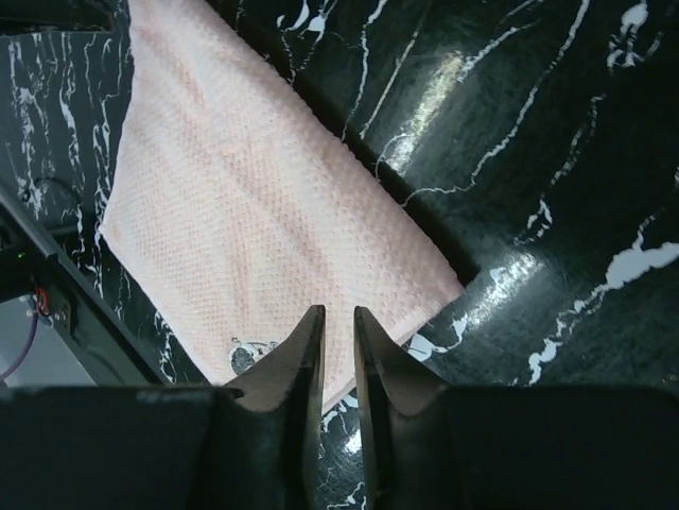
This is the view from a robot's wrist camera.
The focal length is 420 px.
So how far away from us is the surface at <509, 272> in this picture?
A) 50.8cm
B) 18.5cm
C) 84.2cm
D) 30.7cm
B)
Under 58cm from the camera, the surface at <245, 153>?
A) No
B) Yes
B)
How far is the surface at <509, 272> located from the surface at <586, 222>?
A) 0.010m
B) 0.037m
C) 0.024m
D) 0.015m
B)
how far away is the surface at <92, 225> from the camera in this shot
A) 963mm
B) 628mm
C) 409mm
C)
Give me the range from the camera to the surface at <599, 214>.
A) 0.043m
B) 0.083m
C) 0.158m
C)
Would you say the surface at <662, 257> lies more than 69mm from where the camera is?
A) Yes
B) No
A)
